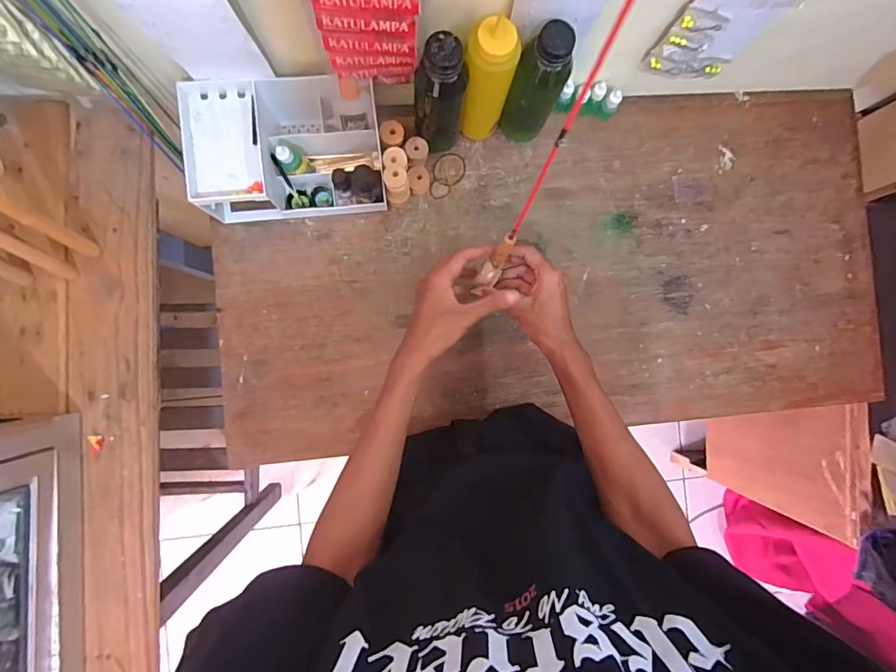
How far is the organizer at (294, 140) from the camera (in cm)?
60.9
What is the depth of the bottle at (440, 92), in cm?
57.8
